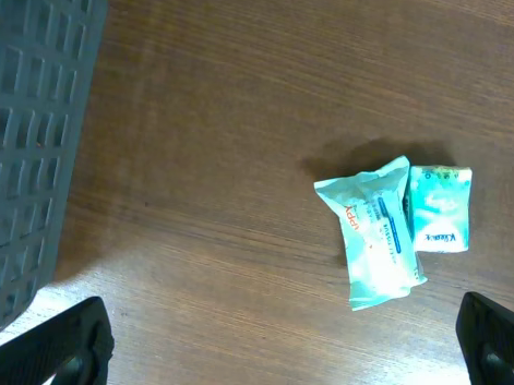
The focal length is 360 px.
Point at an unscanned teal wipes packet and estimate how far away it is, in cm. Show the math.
Location: (363, 195)
Edges: (360, 172), (399, 297)
Size in pixels = √((399 − 360)² + (297 − 172)²) = 131 px
Physical size ≈ 12.2 cm
Depth = focal length × physical size / size in pixels = 360 × 12.2 / 131 = 33.5 cm
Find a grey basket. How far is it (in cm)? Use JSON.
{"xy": [16, 37], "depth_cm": 22.1}
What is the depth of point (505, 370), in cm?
7.6
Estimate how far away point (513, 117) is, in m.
0.33
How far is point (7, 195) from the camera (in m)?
0.25
